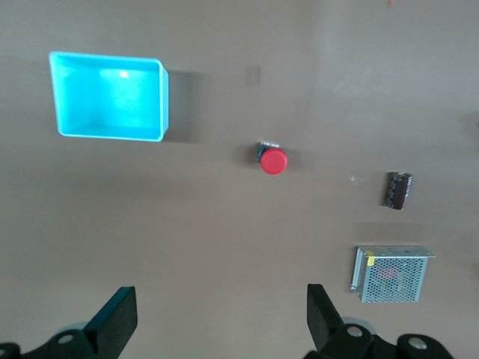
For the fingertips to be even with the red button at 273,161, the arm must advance 10.3 in.
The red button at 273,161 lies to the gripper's right.
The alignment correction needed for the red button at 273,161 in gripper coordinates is 2.2 in to the right and 2.8 in up.
